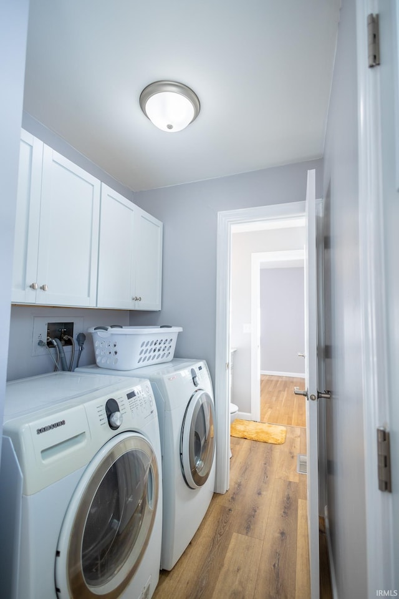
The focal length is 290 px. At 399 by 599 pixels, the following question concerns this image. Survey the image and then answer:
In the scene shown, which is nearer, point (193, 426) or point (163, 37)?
point (163, 37)

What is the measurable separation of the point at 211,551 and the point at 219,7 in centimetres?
253

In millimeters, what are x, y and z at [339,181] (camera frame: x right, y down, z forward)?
(539, -455, 1111)

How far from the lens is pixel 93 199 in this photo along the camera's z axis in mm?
1657

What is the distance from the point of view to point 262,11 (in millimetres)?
1078

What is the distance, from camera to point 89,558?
3.10 ft

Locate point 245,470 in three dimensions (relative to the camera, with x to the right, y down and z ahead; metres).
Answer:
(0.39, 1.43, 2.43)

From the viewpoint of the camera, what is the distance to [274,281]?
6.37m

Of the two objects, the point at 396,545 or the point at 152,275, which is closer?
the point at 396,545

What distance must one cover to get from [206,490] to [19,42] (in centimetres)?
227

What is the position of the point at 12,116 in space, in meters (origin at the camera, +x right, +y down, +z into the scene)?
(-0.49, -0.48, 0.75)

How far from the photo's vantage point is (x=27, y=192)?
125cm

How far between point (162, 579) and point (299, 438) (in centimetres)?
202

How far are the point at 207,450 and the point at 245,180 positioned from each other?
196 centimetres

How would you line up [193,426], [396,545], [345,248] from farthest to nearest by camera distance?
[193,426] → [345,248] → [396,545]

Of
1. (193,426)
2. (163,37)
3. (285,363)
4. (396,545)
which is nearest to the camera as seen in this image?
(396,545)

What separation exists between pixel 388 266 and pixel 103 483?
1.12 m

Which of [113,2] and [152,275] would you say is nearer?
[113,2]

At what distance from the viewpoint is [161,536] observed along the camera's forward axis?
4.66ft

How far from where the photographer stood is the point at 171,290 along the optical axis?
241cm

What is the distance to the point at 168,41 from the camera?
1.19m

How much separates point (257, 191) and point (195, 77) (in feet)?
3.20

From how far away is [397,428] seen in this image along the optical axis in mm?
555
